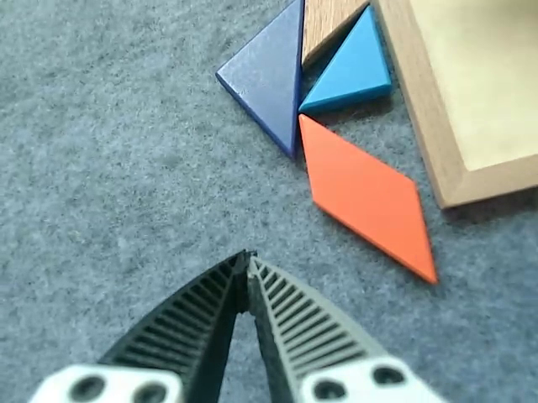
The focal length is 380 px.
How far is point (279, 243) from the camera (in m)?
0.145
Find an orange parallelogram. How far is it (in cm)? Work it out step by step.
Position in the image: (356, 188)
Endpoints: (348, 227), (389, 167)
Apparent size = sqrt((389 - 348)^2 + (227 - 167)^2) = 73 px
Real size: about 2.5 cm
Depth = focal length * real size / apparent size = 380 * 2.5 / 73 = 13.0 cm
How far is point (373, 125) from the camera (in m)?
0.144
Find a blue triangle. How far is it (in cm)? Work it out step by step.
Position in the image: (356, 77)
Endpoints: (333, 57), (387, 93)
Apparent size = sqrt((387 - 333)^2 + (93 - 57)^2) = 65 px
Real size: about 2.4 cm
Depth = focal length * real size / apparent size = 380 * 2.4 / 65 = 14.0 cm
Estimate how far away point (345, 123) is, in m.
0.146
